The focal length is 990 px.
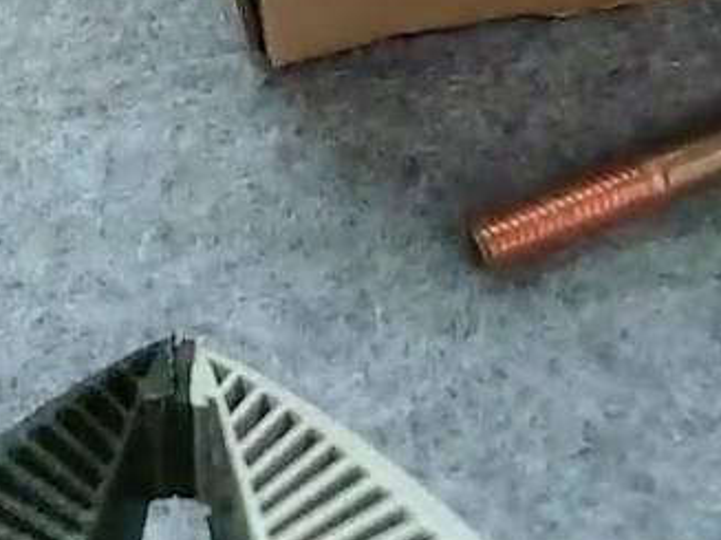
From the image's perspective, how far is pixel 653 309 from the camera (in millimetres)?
158

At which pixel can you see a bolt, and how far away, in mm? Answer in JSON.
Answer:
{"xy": [693, 162], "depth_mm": 156}

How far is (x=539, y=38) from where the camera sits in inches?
6.80

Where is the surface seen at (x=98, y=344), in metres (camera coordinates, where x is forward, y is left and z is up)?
(0.154, 0.041, -0.012)

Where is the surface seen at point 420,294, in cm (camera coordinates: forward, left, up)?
(15.8, -0.9, -0.4)

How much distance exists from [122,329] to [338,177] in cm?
4.3

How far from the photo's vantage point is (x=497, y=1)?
0.163 metres

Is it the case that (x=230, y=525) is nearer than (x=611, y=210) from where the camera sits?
Yes

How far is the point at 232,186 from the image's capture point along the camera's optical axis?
163mm

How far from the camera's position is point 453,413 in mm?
153

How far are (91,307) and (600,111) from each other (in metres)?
0.089

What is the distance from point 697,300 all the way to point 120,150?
0.310ft

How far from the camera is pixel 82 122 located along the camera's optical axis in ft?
0.547

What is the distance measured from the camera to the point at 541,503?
14.9 cm

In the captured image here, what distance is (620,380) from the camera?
15.5cm

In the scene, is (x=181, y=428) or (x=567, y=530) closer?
(x=181, y=428)

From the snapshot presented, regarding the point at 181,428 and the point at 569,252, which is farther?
the point at 569,252

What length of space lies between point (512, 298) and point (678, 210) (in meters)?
0.030
